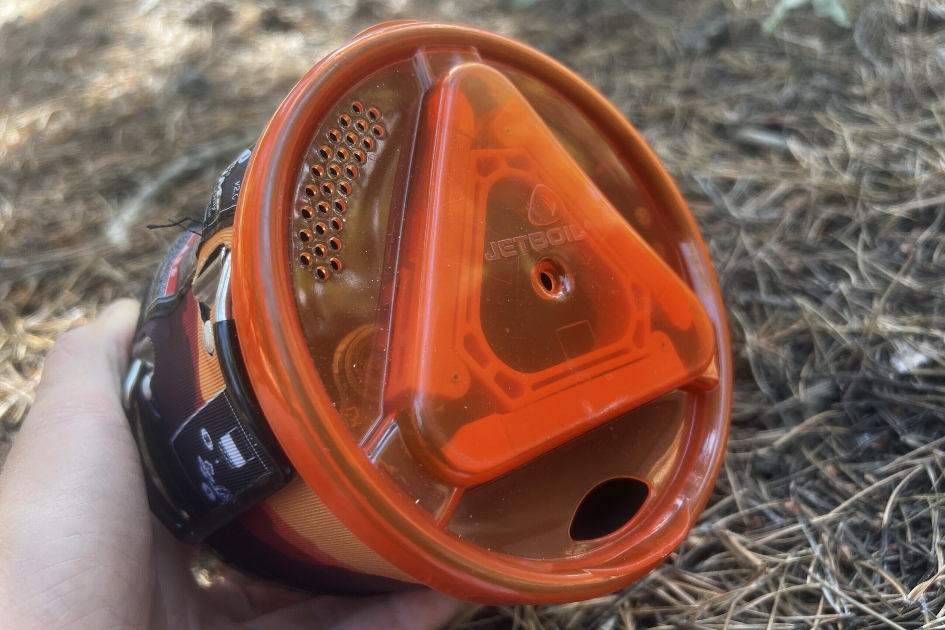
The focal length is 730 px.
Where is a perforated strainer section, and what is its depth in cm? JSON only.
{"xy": [334, 185], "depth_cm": 13.3}
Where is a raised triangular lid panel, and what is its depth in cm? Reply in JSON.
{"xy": [522, 292], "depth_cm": 14.1}
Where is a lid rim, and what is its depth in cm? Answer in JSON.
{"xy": [294, 363], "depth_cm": 11.4}
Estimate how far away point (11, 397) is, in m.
0.204
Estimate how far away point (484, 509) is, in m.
0.134
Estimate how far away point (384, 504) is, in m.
0.116
